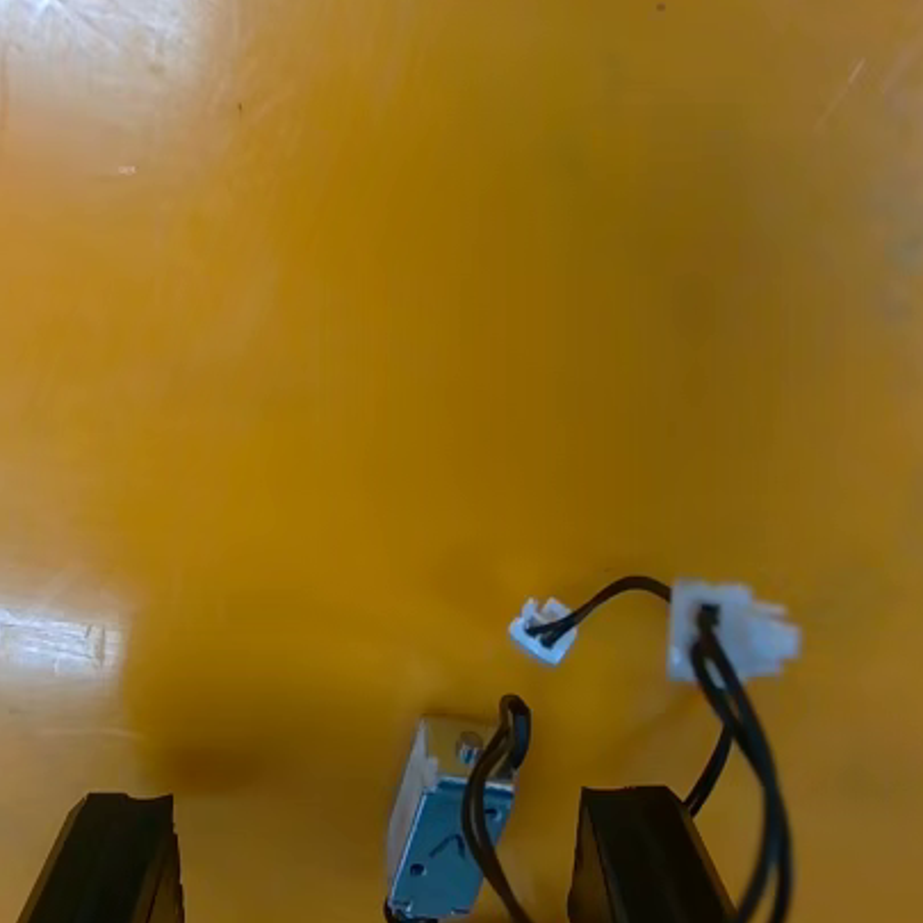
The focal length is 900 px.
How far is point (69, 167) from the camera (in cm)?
8.5
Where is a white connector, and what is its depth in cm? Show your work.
Location: (753, 636)
Opposite edges: (671, 631), (801, 631)
Apparent size = 801 - 671 = 130 px
Actual size ≈ 1.5 cm
Distance = focal length · actual size / apparent size = 900 · 1.5 / 130 = 10.4 cm
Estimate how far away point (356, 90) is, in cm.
8.3
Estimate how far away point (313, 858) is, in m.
0.115
